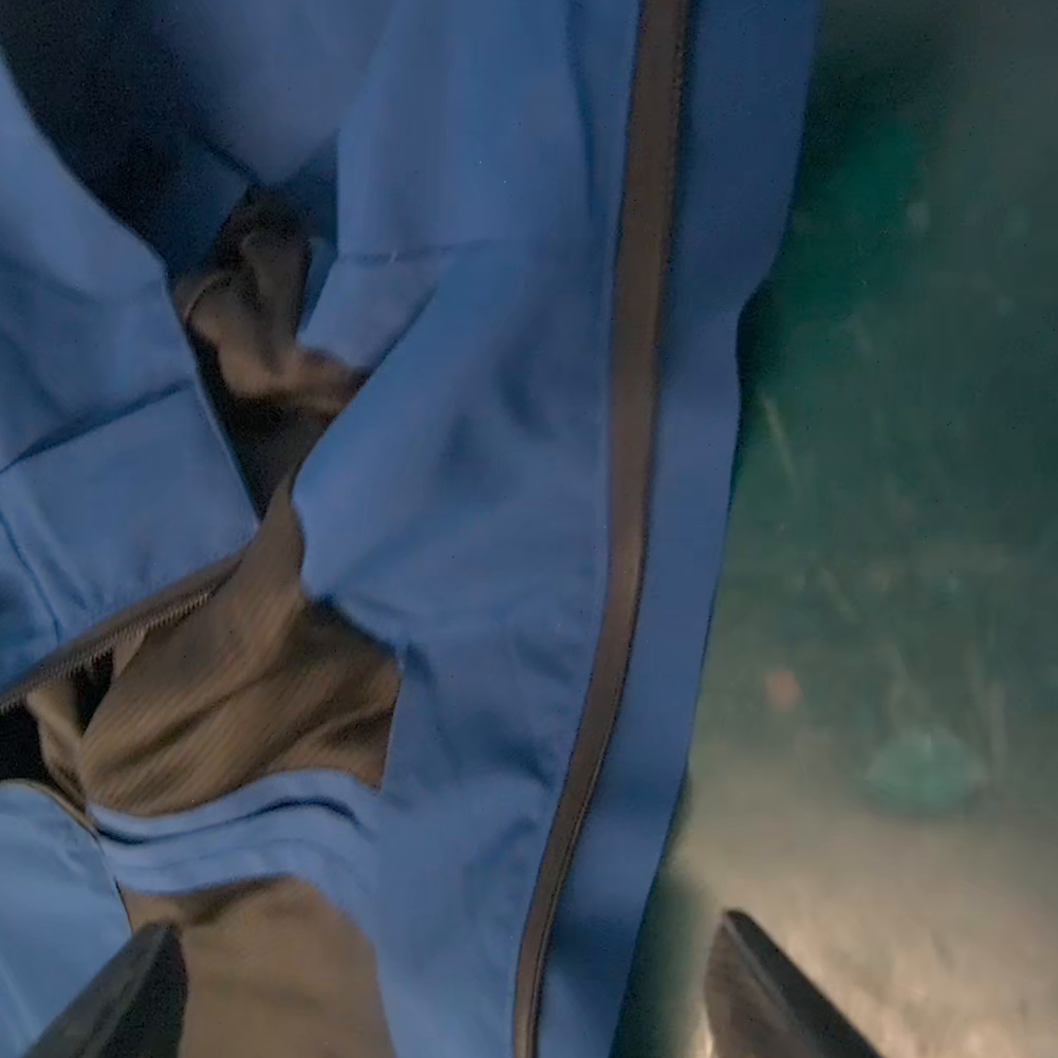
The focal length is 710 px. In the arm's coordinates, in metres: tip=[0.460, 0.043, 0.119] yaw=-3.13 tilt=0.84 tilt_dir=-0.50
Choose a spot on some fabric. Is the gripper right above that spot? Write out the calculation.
Fabric: pixel (45, 502)
Spot straight below the gripper: (718, 754)
Offset right in the picture ≈ -0.162 m
Offset up in the picture ≈ 0.055 m
Picture right, in the arm's axes = (cos(yaw), sin(yaw)) = (cos(-3.13), sin(-3.13)) = (-1.000, -0.012)
Picture up, in the arm's axes = (-sin(yaw), cos(yaw)) = (0.012, -1.000)
Move = offset right · picture right + offset up · picture up = -0.162 · (-1.000, -0.012) + 0.055 · (0.012, -1.000) = (0.163, -0.053) m
Goal = tip + move = (0.460, 0.043) + (0.163, -0.053) = (0.623, -0.010) m
Distance to move = √(0.163² + (-0.053)²) = 0.171 m
Lined up (within 0.02 m)? 0.171 ≥ 0.02, so no
